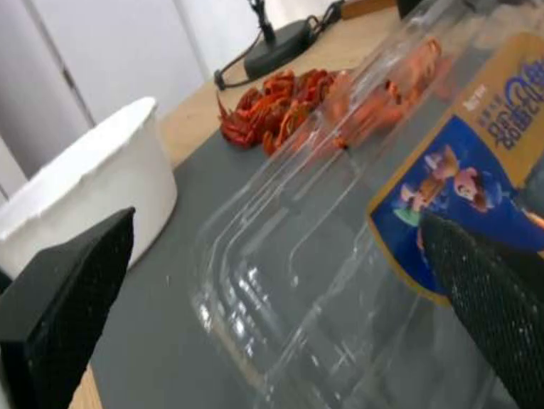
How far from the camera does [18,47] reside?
3.150 feet

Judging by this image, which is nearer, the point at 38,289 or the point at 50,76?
the point at 38,289

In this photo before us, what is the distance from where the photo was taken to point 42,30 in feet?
3.230

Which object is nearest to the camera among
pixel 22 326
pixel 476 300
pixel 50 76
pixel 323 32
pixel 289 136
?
pixel 22 326

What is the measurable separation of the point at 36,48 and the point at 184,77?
18.43 inches

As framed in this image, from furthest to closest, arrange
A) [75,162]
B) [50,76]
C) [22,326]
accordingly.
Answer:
[50,76]
[75,162]
[22,326]

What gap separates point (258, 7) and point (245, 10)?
32.4cm

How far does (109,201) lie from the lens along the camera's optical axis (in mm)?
325

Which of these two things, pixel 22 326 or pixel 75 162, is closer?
pixel 22 326

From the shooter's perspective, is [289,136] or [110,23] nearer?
[289,136]

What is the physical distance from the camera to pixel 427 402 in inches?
6.00

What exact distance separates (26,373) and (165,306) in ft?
0.724

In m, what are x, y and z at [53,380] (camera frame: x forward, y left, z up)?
(0.073, 0.048, -0.029)

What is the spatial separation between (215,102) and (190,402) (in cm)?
53.1

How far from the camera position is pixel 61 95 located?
1040 millimetres

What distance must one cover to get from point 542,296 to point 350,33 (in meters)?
0.557

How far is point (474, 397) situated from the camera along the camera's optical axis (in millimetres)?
147

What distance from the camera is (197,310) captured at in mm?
259

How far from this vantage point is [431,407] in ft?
0.497

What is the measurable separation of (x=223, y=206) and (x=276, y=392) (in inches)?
7.47

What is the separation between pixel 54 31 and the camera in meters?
0.990

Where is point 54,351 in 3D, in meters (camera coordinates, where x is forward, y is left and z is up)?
(0.073, 0.048, -0.024)

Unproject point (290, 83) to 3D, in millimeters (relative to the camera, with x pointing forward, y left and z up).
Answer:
(490, -25, 127)
